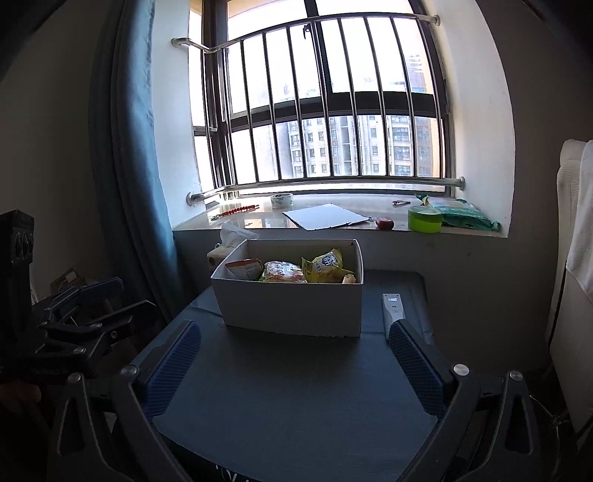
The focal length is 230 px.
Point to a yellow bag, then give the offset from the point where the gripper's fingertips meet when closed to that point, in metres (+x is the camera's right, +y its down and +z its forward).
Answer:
(326,265), offset (0.070, -0.018, 0.340)

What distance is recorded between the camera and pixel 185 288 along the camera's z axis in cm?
83.9

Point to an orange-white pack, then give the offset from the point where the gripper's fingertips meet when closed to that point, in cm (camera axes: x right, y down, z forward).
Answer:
(243, 269), offset (-11.0, -0.9, 36.8)

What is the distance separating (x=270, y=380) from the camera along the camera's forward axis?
1.097 ft

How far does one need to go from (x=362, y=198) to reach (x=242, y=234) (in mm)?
572

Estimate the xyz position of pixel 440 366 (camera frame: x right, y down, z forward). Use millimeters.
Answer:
(57, 42, 66)

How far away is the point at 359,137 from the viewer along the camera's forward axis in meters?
0.868

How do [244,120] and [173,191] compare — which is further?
[244,120]

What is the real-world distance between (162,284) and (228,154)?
0.763 metres

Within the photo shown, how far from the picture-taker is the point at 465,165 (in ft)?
2.312

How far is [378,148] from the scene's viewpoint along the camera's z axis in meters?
0.866

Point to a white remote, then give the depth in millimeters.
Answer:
[394,308], 435 millimeters

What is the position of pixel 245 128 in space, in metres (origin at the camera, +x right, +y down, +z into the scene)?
(-0.242, -0.665, 1.036)

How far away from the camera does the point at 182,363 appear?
90 mm

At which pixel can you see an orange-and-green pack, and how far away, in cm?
[284,273], 45.7 cm

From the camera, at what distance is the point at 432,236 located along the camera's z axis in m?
0.532

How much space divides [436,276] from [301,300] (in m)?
0.445

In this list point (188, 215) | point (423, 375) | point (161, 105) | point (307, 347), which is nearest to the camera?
point (423, 375)

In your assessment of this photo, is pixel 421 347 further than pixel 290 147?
No

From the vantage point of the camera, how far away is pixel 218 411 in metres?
0.277

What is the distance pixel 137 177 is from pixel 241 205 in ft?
1.793
